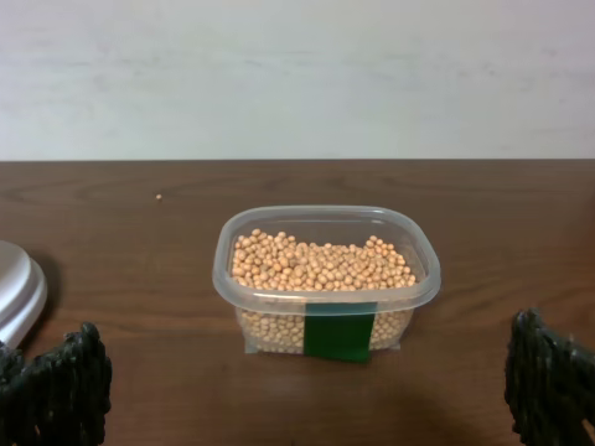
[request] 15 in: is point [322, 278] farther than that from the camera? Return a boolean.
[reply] False
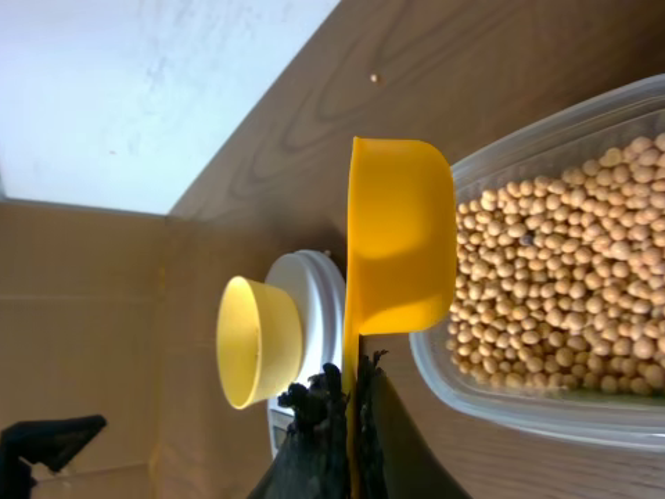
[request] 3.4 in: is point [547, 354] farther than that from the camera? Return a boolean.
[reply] True
